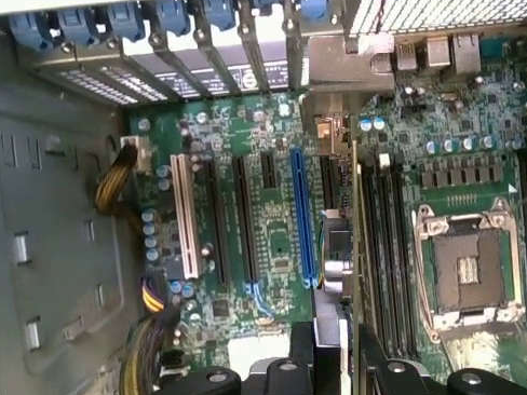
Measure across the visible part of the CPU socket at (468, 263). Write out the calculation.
Actual span ≈ 8.1 cm
Opposite edges: (464, 214), (473, 324)
Span in the image = √((473 - 464)² + (324 - 214)²) = 110 px
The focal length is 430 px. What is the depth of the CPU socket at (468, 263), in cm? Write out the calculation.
Depth = focal length × actual span / span in the image = 430 × 8.1 / 110 = 31.7 cm
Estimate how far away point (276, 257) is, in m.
0.308
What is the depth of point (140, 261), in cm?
30.6
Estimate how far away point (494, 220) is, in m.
0.303
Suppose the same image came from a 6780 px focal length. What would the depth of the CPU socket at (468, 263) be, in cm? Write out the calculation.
Depth = focal length × actual span / span in the image = 6780 × 8.1 / 110 = 499.3 cm
